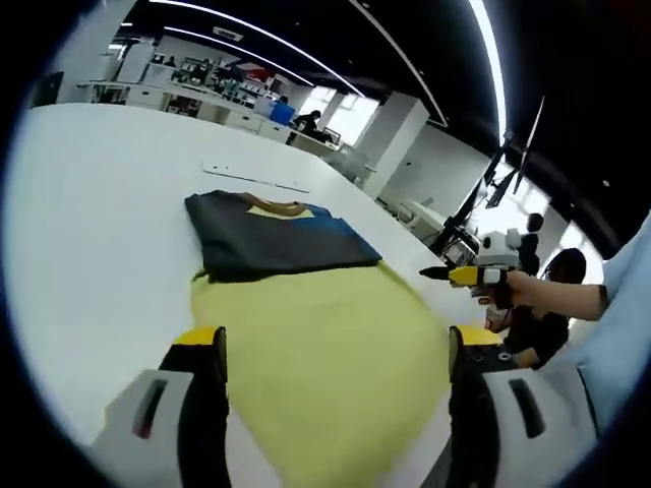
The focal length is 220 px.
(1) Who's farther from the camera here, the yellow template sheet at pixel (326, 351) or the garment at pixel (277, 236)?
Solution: The garment
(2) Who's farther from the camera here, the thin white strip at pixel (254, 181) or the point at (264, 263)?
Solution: The thin white strip at pixel (254, 181)
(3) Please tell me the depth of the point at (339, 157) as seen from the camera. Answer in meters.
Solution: About 2.811 meters
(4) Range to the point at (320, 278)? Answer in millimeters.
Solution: About 284 millimeters
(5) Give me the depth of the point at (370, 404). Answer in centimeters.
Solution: About 15.5 centimeters
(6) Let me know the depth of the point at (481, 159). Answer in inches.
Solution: About 145.8 inches
